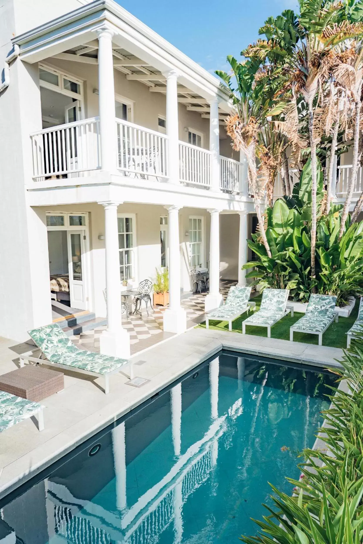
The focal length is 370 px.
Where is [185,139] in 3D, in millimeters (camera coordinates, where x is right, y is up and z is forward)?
(162, 5468, 15211)

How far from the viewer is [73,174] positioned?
34.9 ft

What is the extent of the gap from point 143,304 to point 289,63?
8.88m

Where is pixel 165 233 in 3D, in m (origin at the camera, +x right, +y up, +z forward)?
(-0.64, 1.56, 14.89)

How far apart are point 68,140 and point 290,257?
771 cm

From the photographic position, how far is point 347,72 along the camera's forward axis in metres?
10.4

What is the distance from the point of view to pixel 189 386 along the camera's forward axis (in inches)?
294

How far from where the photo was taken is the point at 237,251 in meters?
18.9

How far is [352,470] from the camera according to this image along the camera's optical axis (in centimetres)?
340

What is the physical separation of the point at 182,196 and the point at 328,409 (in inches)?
265

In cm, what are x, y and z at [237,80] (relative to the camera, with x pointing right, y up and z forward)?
(174, 591, 1135)

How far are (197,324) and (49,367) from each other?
4.63m

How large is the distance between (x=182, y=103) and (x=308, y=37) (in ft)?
18.9

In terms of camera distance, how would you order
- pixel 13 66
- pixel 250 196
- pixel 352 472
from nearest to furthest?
pixel 352 472 < pixel 13 66 < pixel 250 196

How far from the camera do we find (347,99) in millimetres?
11320

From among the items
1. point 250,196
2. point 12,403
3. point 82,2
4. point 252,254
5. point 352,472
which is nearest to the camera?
point 352,472

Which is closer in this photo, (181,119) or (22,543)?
(22,543)

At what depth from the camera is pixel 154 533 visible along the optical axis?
3.94m

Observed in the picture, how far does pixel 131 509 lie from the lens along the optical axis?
14.0 feet

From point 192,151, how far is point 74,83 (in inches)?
149

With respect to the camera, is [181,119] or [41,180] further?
[181,119]

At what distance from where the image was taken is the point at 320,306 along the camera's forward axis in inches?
409

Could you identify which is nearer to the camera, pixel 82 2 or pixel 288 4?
pixel 82 2
